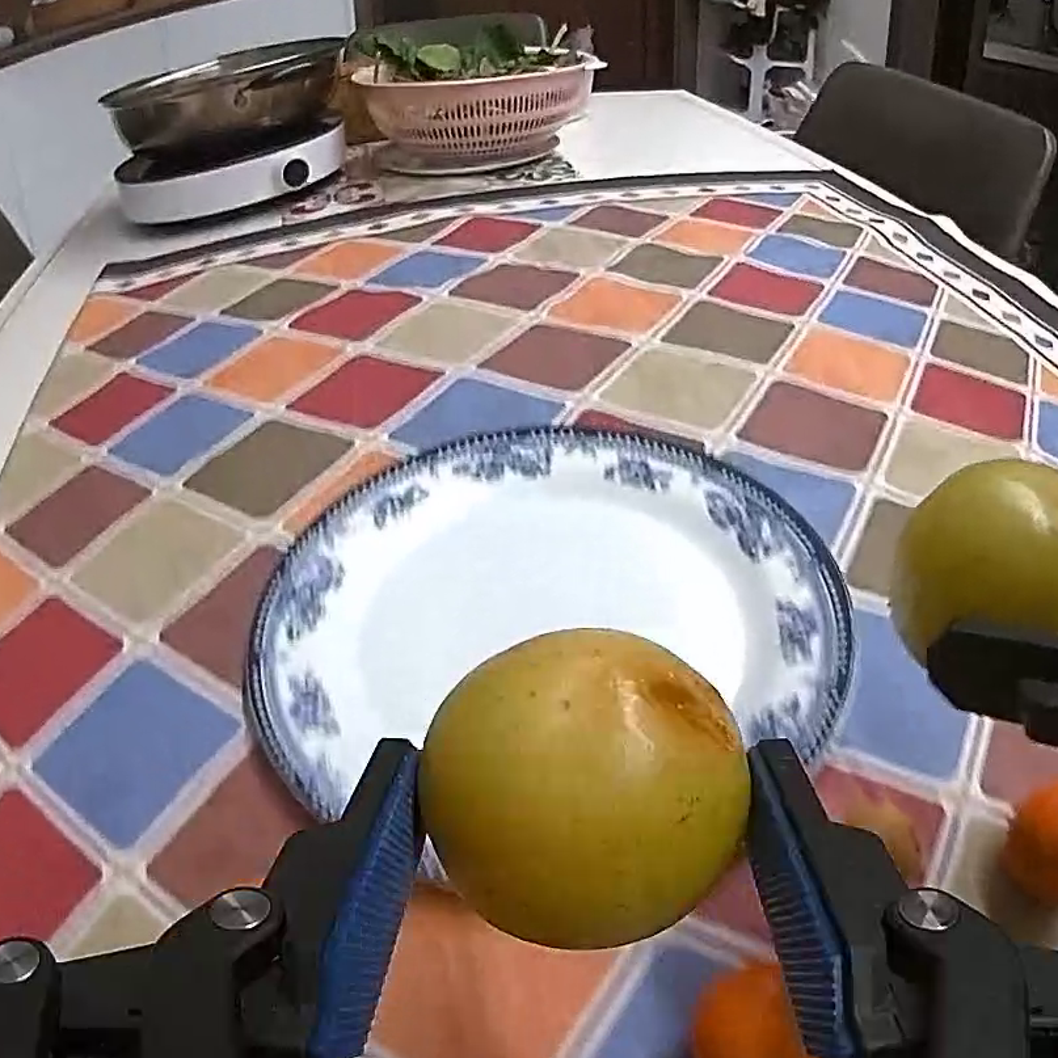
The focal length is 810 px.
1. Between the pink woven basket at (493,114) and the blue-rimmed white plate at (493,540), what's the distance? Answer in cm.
About 52.6 cm apart.
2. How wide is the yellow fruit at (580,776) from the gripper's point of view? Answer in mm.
Just about 46 mm.
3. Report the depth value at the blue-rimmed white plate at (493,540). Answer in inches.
Estimated at 12.9 in.
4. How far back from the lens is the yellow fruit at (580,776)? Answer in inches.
It's 3.9 in away.
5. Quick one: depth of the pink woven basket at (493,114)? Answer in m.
I'd estimate 0.665 m.
